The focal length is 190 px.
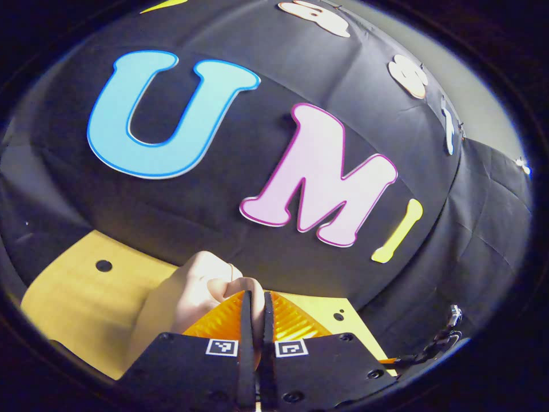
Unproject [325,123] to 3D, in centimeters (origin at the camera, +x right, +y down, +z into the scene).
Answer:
(10.8, -19.3, 33.9)

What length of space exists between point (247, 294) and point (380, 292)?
3.355ft

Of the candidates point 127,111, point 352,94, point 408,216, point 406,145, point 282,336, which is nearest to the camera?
point 282,336

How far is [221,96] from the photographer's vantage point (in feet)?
0.887

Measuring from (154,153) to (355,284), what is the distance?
866 mm

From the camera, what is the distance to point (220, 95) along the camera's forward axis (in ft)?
0.882

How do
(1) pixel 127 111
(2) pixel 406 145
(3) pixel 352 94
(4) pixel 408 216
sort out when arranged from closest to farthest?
(1) pixel 127 111 → (3) pixel 352 94 → (2) pixel 406 145 → (4) pixel 408 216

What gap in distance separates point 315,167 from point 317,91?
0.630ft

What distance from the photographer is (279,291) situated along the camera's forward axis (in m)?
0.612

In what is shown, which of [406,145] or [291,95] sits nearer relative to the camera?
[291,95]

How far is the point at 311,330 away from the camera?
7.5 centimetres

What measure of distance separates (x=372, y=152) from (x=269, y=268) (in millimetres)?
460

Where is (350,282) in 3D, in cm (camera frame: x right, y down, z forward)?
(32.5, 36.1, 66.9)

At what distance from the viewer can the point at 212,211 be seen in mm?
387

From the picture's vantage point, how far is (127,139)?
0.842ft

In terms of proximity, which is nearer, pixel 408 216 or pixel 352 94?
pixel 352 94

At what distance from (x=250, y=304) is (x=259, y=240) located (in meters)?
0.346

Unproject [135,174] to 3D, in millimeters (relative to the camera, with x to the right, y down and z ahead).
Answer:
(-283, -77, 296)

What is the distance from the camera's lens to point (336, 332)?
527 millimetres

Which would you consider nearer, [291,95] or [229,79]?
[229,79]

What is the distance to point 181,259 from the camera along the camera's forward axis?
49.3cm

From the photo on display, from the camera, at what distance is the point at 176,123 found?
0.276 m

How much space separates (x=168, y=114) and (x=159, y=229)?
31.2 cm
